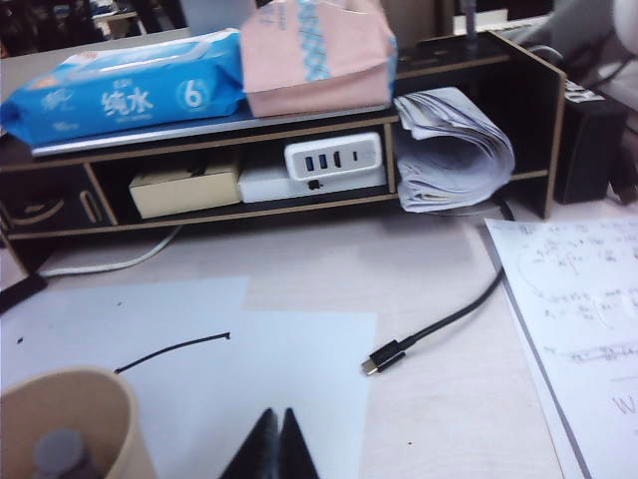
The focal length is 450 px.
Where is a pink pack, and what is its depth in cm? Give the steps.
Pixel: (315, 55)
Endpoints: (243, 60), (395, 48)
Size in pixels = sqrt((395 - 243)^2 + (60 - 48)^2) = 152 px
Real size ≈ 11.0 cm
Depth = focal length * real size / size in pixels = 450 * 11.0 / 152 = 32.6 cm
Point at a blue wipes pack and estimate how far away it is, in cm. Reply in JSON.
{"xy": [112, 90], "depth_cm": 34.8}
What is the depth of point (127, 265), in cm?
42.0
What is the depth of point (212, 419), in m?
0.265
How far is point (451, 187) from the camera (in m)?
0.338
